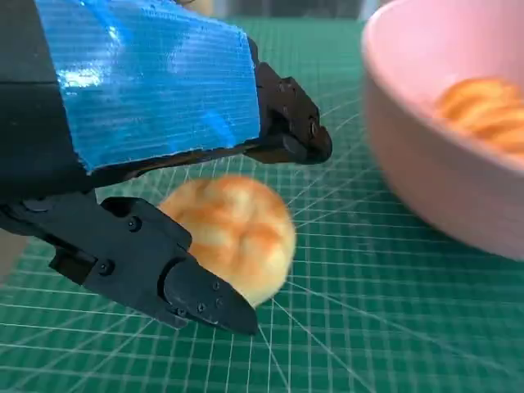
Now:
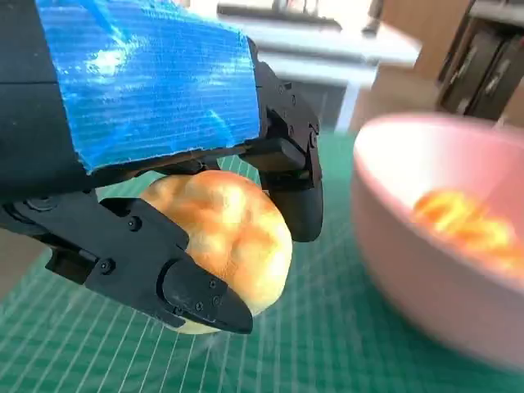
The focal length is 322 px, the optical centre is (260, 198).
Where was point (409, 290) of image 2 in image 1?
[423, 197]
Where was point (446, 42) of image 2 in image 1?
out of view
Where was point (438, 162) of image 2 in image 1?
[470, 42]
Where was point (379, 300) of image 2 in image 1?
[396, 205]
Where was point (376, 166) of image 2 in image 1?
[391, 59]
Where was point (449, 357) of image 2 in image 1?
[466, 255]
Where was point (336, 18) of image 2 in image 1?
out of view
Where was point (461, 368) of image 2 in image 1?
[477, 265]
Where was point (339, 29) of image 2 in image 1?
out of view
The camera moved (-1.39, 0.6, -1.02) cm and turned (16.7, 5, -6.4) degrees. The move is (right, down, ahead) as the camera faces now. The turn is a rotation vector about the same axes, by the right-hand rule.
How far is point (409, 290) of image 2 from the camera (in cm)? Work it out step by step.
In image 1: (423, 197)
Lens distortion: small
Corrected for the turn = (423, 197) rotated by (-16.7, -5, 6.4) degrees = (390, 309)
Parallax in x = 390 - 409 = -19 px
Pixels from centre = 390 - 260 = 130 px
Depth = (focal length × move right - pixels from centre × move ahead) / parallax = (322 × (-1.39) - 130 × (-1.02)) / (-19) = (-447.58 - (-132.6)) / (-19) = -314.98 / (-19) = 16.6 cm
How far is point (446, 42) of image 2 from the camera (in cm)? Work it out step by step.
In image 1: out of view, so can't triangulate
Estimated depth ≈ 293.7 cm
